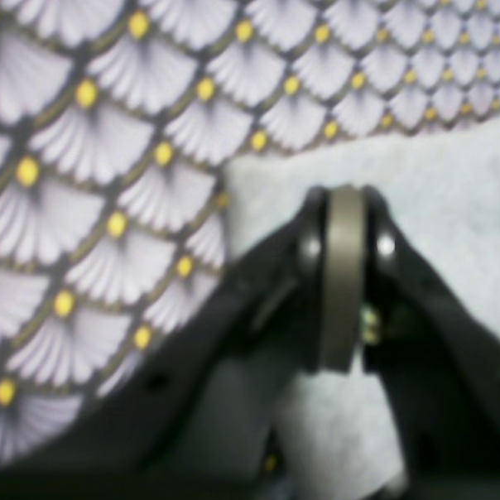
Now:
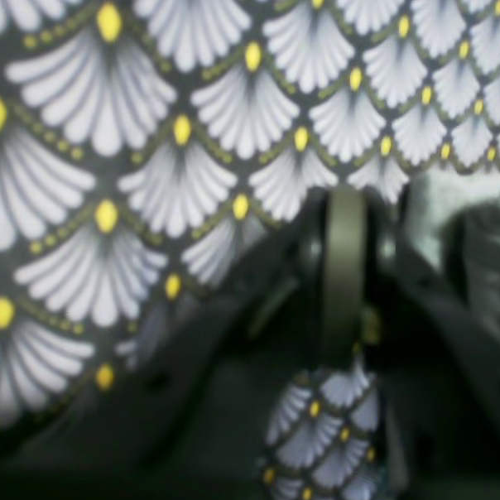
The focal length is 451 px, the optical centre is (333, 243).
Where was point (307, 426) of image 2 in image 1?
hidden
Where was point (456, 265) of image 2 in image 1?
hidden
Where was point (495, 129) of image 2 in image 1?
[324, 107]
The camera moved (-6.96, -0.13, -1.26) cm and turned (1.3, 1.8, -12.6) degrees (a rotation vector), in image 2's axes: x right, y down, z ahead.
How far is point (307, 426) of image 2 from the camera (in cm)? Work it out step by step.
Same point in image 1: hidden, so can't triangulate
Depth by eye: about 16.1 cm
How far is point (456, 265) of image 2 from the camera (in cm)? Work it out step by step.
Same point in image 1: hidden, so can't triangulate
Depth by eye: about 17.5 cm
